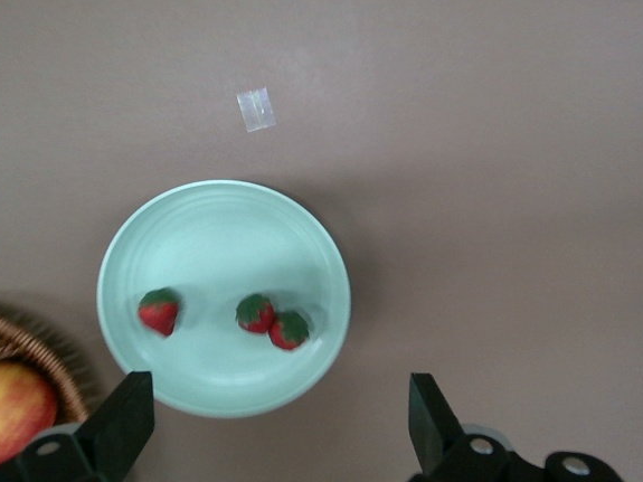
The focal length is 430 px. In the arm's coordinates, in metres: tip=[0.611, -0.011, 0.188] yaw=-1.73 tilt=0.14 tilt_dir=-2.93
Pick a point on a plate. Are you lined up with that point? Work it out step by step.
Plate: at (221, 235)
Spot straight below the gripper: (285, 242)
Gap right in the image ≈ -0.051 m
Gap up in the image ≈ 0.008 m
Image right, in the arm's axes = (cos(yaw), sin(yaw)) = (cos(-1.73), sin(-1.73)) = (-0.159, -0.987)
Image up, in the arm's axes = (-sin(yaw), cos(yaw)) = (0.987, -0.159)
Move = gap right · image right + gap up · image up = -0.051 · (-0.159, -0.987) + 0.008 · (0.987, -0.159) = (0.016, 0.049) m
Goal = tip + move = (0.611, -0.011) + (0.016, 0.049) = (0.627, 0.038) m
Length of the move = √(0.016² + 0.049²) = 0.052 m
Lined up (within 0.02 m)? 0.052 ≥ 0.02, so no
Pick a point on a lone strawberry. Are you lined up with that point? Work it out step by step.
Lone strawberry: at (159, 310)
Spot straight below the gripper: (285, 242)
Gap right in the image ≈ -0.099 m
Gap up in the image ≈ -0.045 m
Image right, in the arm's axes = (cos(yaw), sin(yaw)) = (cos(-1.73), sin(-1.73)) = (-0.159, -0.987)
Image up, in the arm's axes = (-sin(yaw), cos(yaw)) = (0.987, -0.159)
Move = gap right · image right + gap up · image up = -0.099 · (-0.159, -0.987) + (-0.045) · (0.987, -0.159) = (-0.029, 0.105) m
Goal = tip + move = (0.611, -0.011) + (-0.029, 0.105) = (0.582, 0.094) m
Length of the move = √((-0.029)² + 0.105²) = 0.109 m
Lined up (within 0.02 m)? 0.109 ≥ 0.02, so no
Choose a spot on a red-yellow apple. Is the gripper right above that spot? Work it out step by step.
Red-yellow apple: at (0, 413)
Spot straight below the gripper: (285, 242)
Gap right in the image ≈ -0.204 m
Gap up in the image ≈ -0.101 m
Image right, in the arm's axes = (cos(yaw), sin(yaw)) = (cos(-1.73), sin(-1.73)) = (-0.159, -0.987)
Image up, in the arm's axes = (-sin(yaw), cos(yaw)) = (0.987, -0.159)
Move = gap right · image right + gap up · image up = -0.204 · (-0.159, -0.987) + (-0.101) · (0.987, -0.159) = (-0.067, 0.217) m
Goal = tip + move = (0.611, -0.011) + (-0.067, 0.217) = (0.544, 0.206) m
Length of the move = √((-0.067)² + 0.217²) = 0.227 m
Lined up (within 0.02 m)? 0.227 ≥ 0.02, so no
